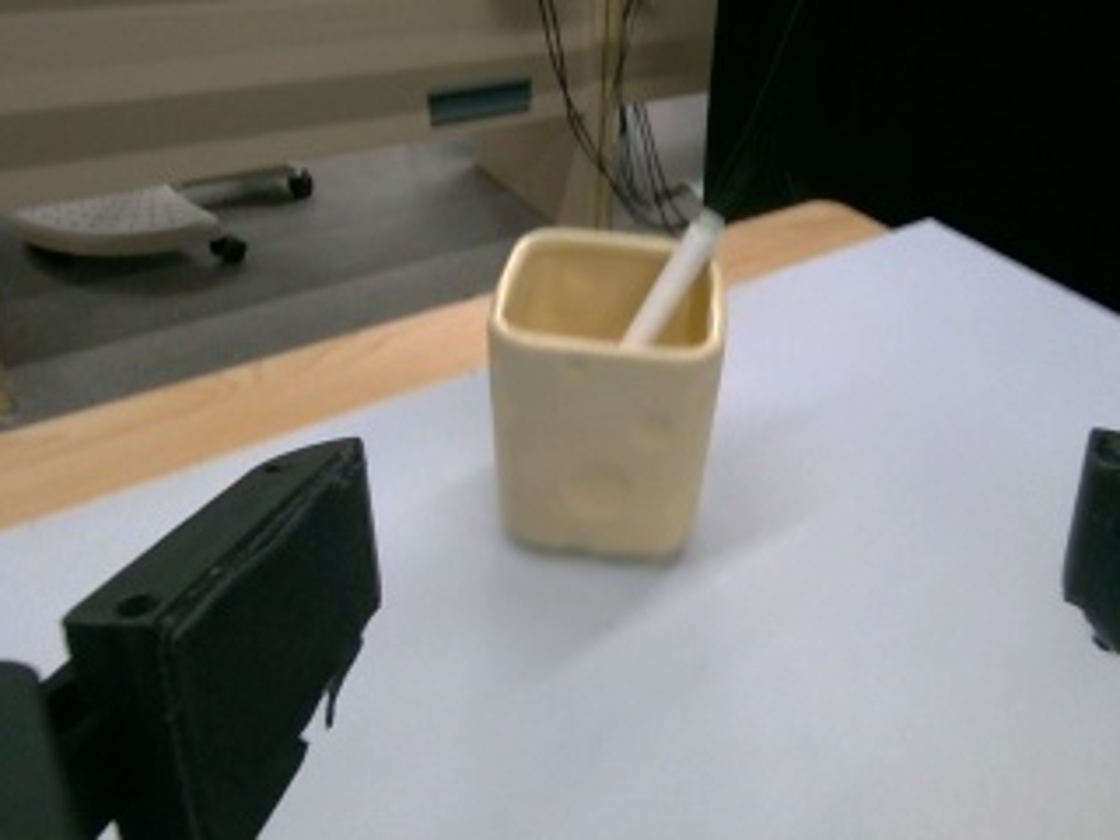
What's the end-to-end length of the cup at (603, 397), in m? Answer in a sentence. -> From one end to the other, the cup at (603, 397) is roughly 0.131 meters.
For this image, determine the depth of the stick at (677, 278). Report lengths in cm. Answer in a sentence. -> The camera sees the stick at (677, 278) at a depth of 29.8 centimeters.
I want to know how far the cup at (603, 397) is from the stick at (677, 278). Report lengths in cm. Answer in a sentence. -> The distance separating the cup at (603, 397) and the stick at (677, 278) is roughly 6.8 centimeters.
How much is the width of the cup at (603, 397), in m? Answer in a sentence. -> A gripper closing on the cup at (603, 397) needs an opening of about 0.079 meters.
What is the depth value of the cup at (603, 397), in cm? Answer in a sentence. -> Along the camera's viewing axis, the cup at (603, 397) is 25.8 centimeters out.
